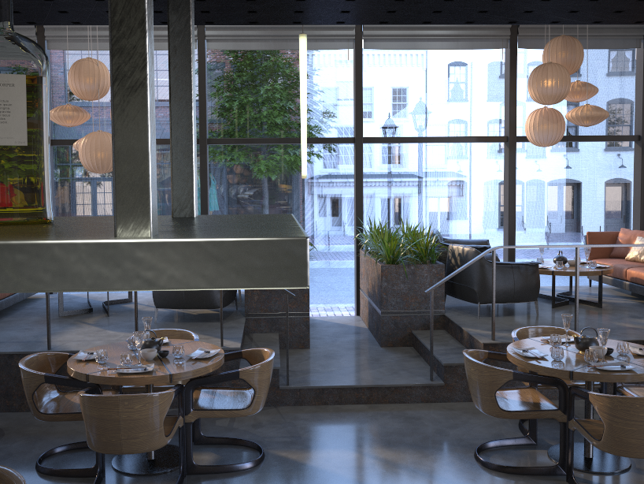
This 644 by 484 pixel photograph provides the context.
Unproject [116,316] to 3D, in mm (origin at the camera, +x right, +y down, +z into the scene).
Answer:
(-2252, 814, 7584)

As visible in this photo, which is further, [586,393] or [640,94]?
[640,94]

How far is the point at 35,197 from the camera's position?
0.73m

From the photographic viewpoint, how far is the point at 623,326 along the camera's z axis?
6.97 metres

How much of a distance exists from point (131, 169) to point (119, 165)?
0.03 ft

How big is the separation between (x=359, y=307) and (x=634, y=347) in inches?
183

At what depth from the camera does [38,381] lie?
4652 millimetres

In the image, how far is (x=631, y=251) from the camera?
353 inches

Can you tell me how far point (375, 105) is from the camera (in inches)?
1036

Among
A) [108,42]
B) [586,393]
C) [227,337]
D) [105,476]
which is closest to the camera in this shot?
[586,393]

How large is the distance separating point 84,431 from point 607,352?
13.2ft

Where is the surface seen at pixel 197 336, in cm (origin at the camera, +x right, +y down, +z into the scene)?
(-103, 78, 572)

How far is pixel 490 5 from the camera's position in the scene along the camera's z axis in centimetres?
128

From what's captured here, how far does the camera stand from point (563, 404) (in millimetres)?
4751

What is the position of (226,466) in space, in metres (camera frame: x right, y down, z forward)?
(-0.66, 1.54, 4.81)

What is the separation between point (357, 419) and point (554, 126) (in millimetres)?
4477

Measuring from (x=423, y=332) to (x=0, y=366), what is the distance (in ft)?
13.8

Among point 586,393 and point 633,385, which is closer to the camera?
point 586,393

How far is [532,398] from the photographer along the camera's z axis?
505cm

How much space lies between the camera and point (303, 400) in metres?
6.24

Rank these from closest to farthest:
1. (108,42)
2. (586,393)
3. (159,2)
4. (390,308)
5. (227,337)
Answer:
(159,2) < (586,393) < (227,337) < (390,308) < (108,42)

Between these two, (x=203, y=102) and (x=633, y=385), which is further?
(x=203, y=102)

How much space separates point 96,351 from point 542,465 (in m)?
3.19
